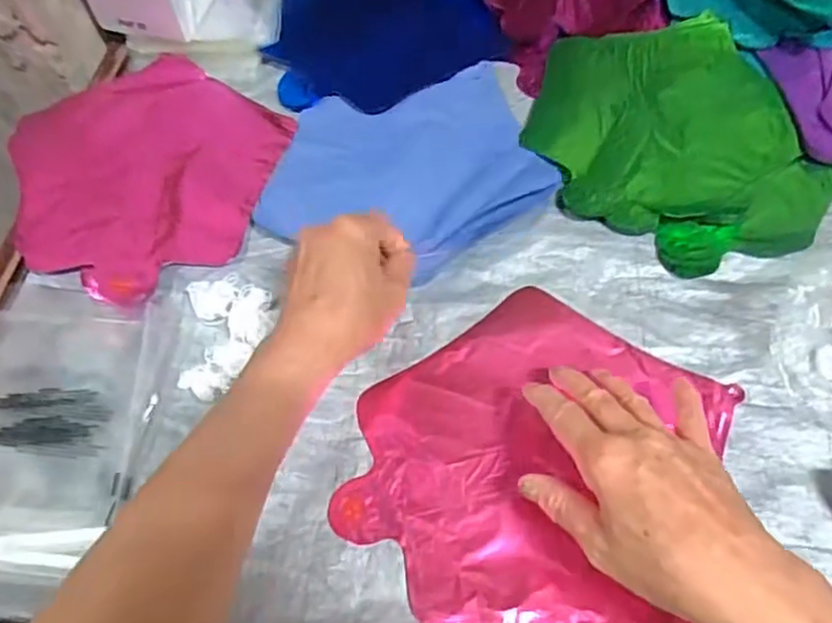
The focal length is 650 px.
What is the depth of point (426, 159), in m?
0.546
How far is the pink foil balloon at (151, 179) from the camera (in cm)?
56.3
